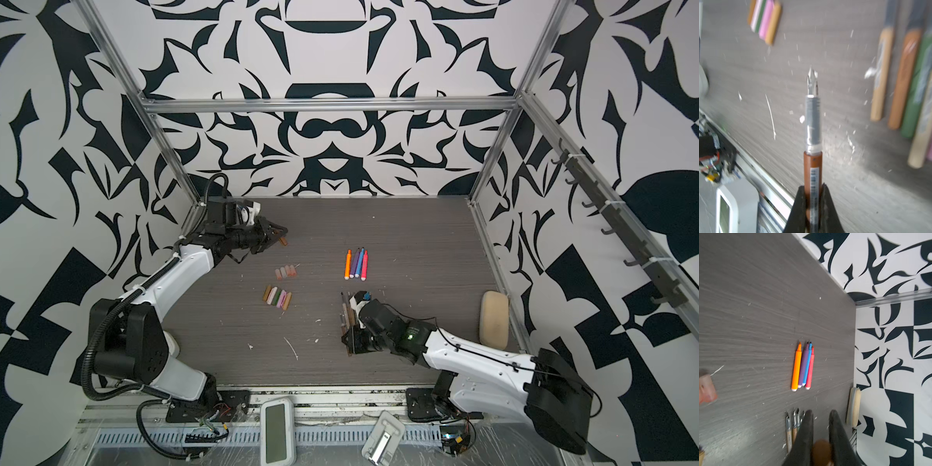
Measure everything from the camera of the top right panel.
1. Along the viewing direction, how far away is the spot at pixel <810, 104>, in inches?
Approximately 2.9 in.
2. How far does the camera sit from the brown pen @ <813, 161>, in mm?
Approximately 75 mm.
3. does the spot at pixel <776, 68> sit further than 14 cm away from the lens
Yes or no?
Yes.
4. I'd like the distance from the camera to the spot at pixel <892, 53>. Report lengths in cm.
Approximately 13.0 cm.
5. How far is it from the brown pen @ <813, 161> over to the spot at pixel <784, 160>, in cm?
Approximately 15.7 cm.
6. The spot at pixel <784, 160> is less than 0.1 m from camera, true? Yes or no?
No.
